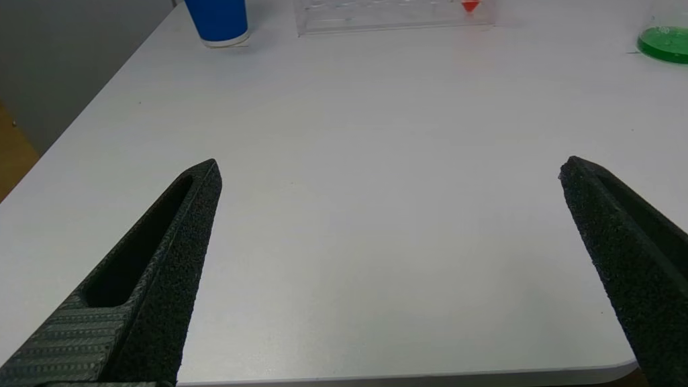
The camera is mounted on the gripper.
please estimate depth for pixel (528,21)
0.500 m

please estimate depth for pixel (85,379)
0.064 m

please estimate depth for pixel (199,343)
0.234 m

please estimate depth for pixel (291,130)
0.374 m

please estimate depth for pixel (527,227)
0.269 m

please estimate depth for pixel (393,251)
0.266 m

